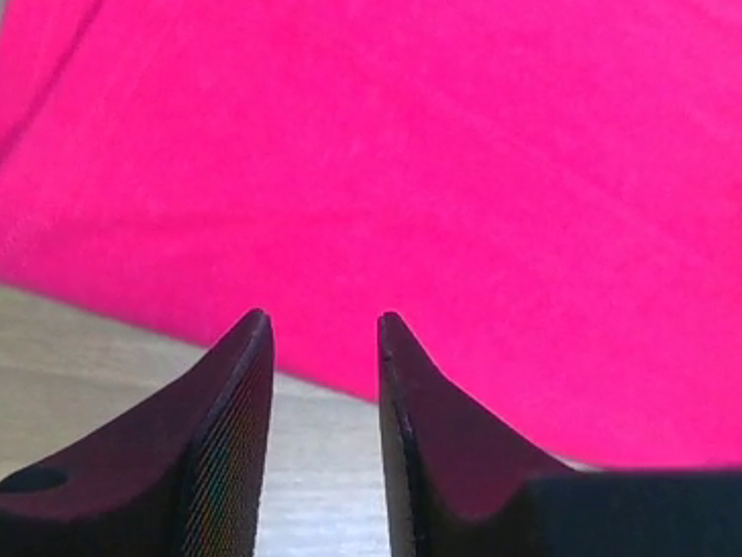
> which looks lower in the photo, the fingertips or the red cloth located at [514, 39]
The fingertips
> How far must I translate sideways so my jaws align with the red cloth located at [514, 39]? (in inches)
Right by 2.9 inches
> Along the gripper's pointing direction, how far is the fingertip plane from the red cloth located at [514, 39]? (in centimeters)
19.2 centimeters
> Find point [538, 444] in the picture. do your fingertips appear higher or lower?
Higher
